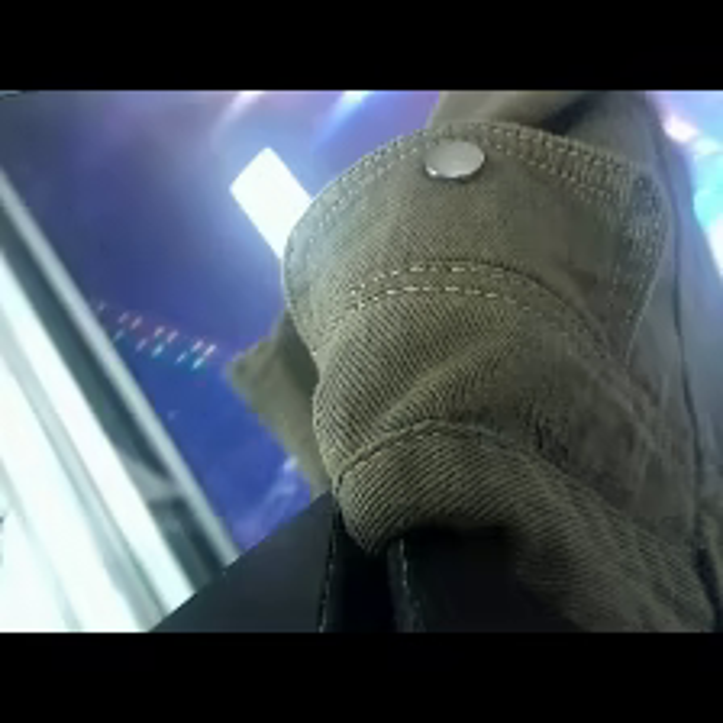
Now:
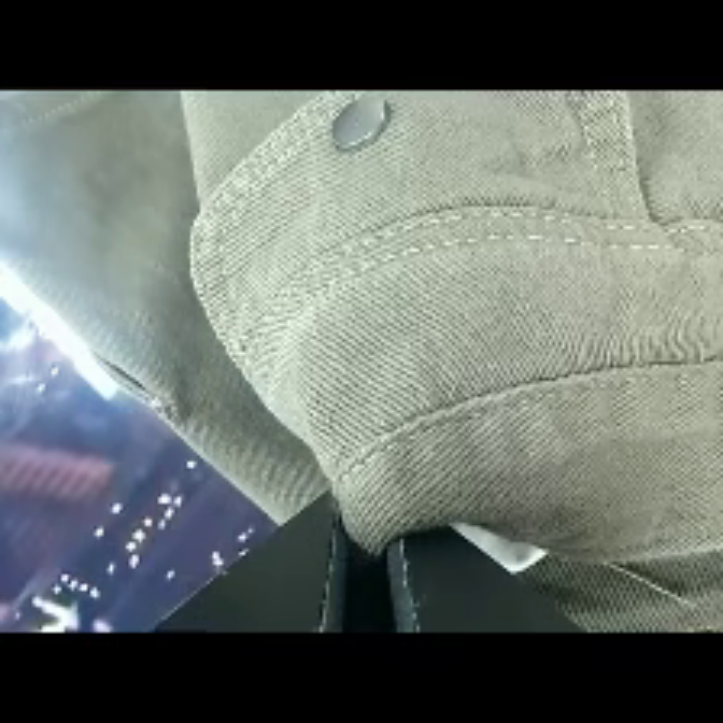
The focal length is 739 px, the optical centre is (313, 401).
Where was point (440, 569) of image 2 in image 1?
on the gripper
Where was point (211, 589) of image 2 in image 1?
on the gripper
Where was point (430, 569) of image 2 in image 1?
on the gripper
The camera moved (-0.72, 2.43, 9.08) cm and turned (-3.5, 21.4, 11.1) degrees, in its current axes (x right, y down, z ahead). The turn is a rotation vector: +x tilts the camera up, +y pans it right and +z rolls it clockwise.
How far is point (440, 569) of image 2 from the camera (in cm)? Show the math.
Same point in image 1: it moves with the camera, so can't triangulate
Depth ~ 12.2 cm
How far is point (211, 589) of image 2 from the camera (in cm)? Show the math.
Same point in image 1: it moves with the camera, so can't triangulate
Depth ~ 10.8 cm
